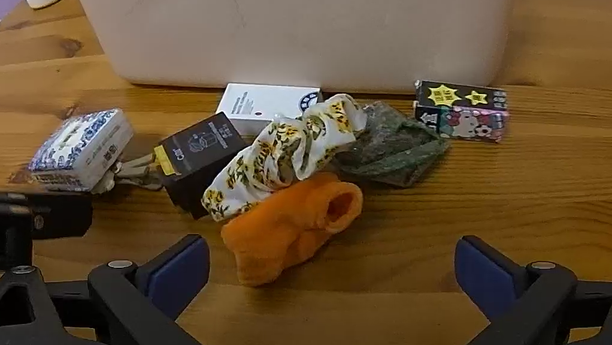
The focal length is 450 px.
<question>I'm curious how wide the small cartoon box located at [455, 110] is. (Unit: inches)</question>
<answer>1.2 in</answer>
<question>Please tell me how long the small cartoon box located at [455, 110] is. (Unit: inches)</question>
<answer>2.1 in</answer>
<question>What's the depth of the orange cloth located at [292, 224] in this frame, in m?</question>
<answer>0.183 m</answer>
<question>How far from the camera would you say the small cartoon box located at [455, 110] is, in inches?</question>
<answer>9.3 in</answer>
